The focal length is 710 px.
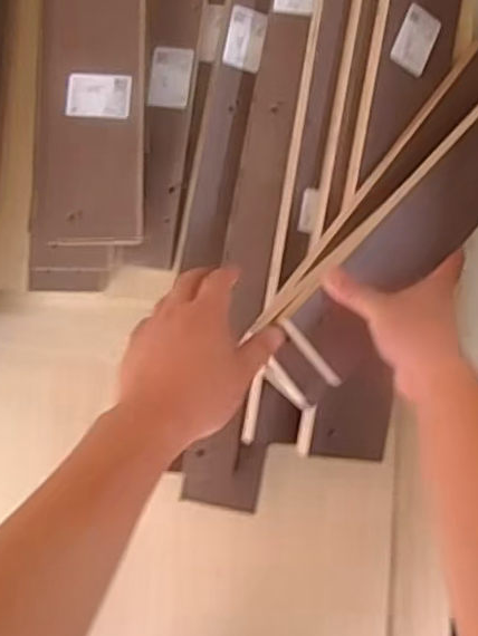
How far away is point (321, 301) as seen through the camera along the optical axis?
0.604m

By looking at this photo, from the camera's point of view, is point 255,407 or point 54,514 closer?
point 54,514

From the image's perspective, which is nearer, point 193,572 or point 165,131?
point 165,131

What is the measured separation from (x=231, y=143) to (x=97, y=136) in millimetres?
136

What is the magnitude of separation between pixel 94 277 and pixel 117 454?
1.107 ft

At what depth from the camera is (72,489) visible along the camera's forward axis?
407mm

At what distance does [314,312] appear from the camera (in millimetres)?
609

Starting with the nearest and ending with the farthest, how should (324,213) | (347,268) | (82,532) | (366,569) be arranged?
(82,532), (347,268), (324,213), (366,569)

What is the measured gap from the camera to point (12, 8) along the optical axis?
0.751m

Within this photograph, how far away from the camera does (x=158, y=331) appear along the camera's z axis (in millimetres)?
502

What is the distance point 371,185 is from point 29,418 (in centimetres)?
46.9

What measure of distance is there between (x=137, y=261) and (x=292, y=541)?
1.107 feet

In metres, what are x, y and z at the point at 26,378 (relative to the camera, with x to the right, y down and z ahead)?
(-0.239, 0.066, 0.818)

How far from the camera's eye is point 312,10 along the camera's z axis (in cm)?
68.9

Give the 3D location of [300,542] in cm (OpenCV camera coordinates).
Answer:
(6.6, 23.3, 78.4)

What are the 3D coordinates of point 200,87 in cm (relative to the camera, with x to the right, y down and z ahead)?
(-4.0, -24.0, 71.1)

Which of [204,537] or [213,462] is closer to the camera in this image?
[213,462]

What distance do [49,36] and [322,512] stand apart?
22.53 inches

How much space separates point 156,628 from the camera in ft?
2.643

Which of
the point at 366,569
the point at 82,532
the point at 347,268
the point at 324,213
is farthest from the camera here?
the point at 366,569

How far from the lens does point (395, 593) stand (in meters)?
0.798

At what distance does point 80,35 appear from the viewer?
0.683 metres

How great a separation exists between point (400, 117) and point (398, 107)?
1.0 cm
